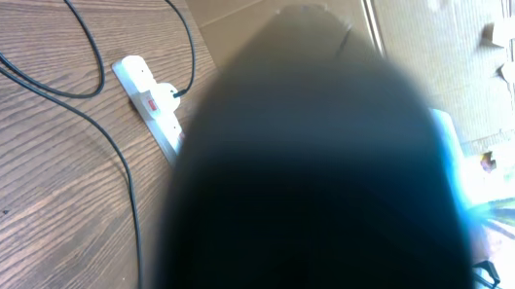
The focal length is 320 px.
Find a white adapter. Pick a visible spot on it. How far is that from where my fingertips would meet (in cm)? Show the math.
Where the fingertips would meet: pixel (298, 288), depth ≈ 9.5 cm
White adapter: pixel (150, 93), depth ≈ 50.4 cm
Forward = object depth - fingertip depth = 50.4 - 9.5 = 40.9 cm
Right of the fingertips ≈ -24.1 cm
Down from the fingertips ≈ -16.6 cm
Total distance = √(forward² + right² + down²) = √(40.9² + (-24.1)² + (-16.6)²) = 50.3 cm
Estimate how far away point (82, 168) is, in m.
0.404
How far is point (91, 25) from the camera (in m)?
0.485
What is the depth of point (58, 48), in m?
0.421
